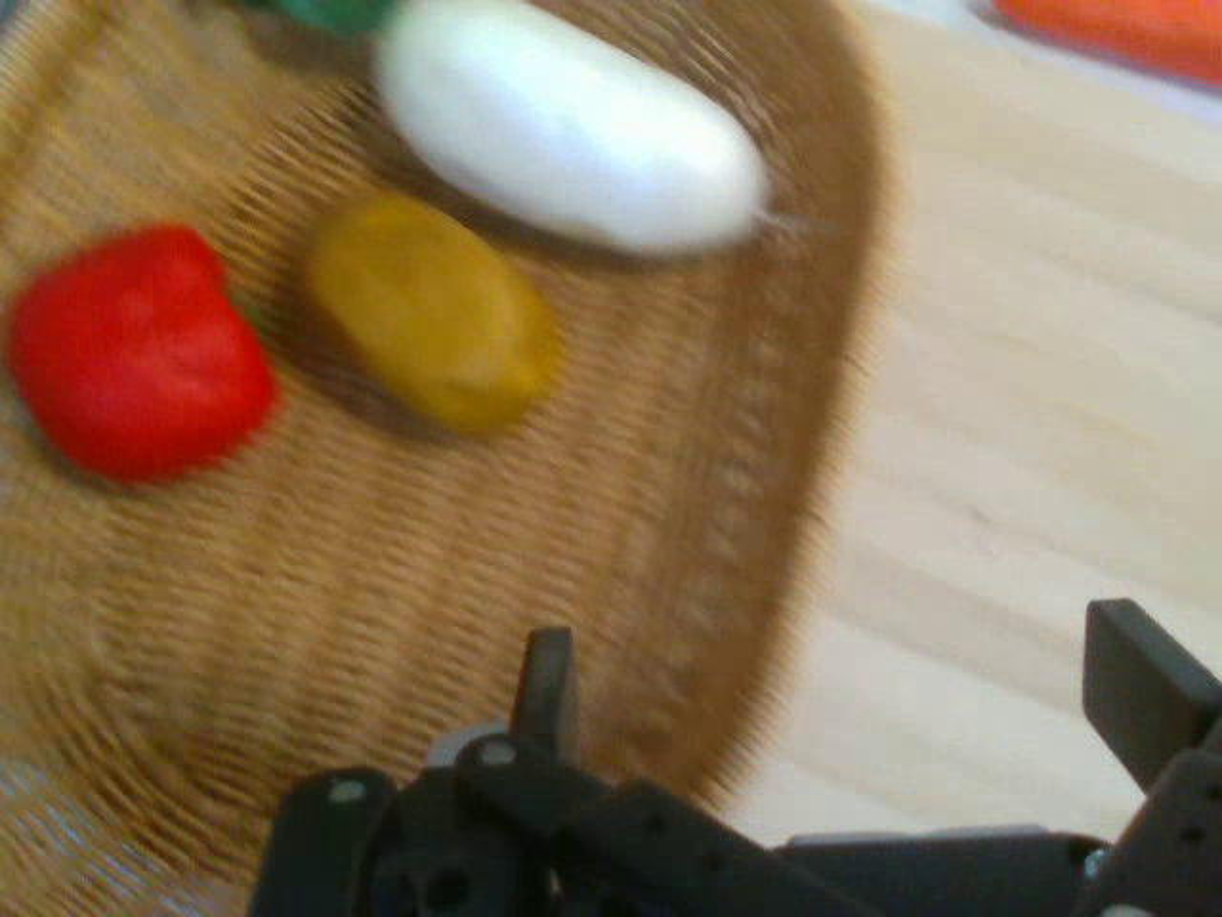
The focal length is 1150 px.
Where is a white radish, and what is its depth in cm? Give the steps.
Pixel: (569, 125)
Opposite edges: (379, 40), (751, 226)
Size in the image = √((751 - 379)² + (226 - 40)²) = 416 px
Actual size ≈ 12.6 cm
Distance from the camera = focal length × actual size / size in the image = 1150 × 12.6 / 416 = 34.8 cm
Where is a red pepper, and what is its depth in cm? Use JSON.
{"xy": [132, 354], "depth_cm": 31.9}
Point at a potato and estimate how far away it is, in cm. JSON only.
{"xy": [434, 335], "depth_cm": 32.8}
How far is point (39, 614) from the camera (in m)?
0.35
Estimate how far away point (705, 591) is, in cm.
34.9
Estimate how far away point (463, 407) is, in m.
0.34
